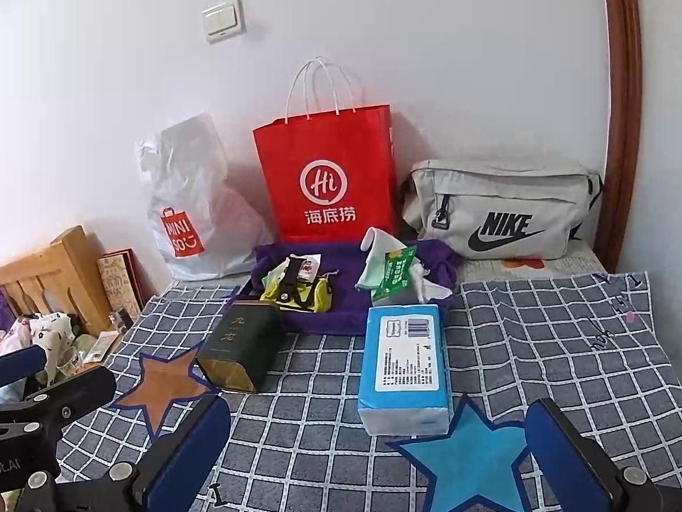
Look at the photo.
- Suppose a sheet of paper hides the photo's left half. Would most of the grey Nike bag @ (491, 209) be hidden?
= no
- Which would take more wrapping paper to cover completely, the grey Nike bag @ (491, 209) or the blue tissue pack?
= the grey Nike bag
